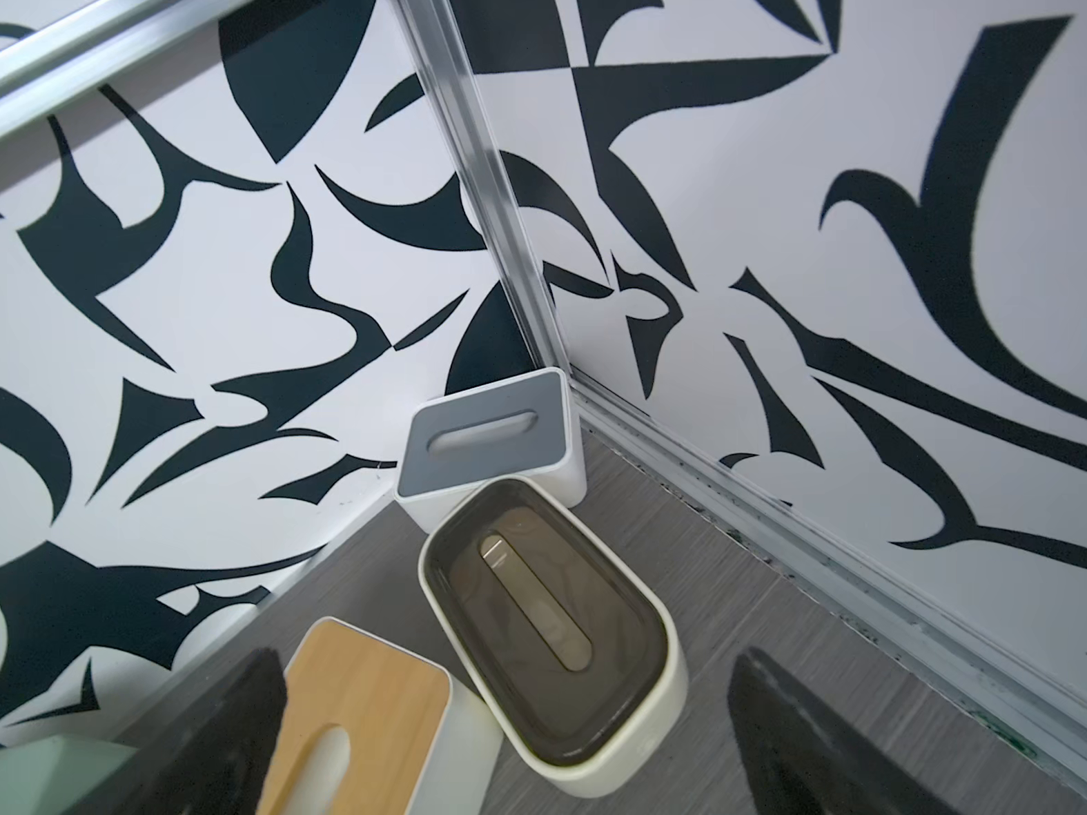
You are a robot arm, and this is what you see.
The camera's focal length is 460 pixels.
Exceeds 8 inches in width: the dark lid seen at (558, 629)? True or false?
false
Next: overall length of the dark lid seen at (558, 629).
7 inches
